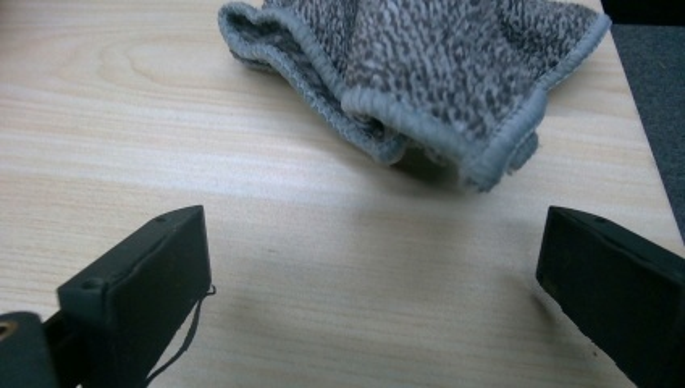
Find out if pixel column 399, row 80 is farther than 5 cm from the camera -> yes
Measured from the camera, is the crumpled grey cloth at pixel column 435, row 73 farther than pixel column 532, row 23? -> no
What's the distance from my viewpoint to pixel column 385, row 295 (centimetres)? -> 10 cm
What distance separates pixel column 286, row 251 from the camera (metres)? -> 0.11 m
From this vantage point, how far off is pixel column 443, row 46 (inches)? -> 3 in
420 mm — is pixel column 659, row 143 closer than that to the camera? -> no
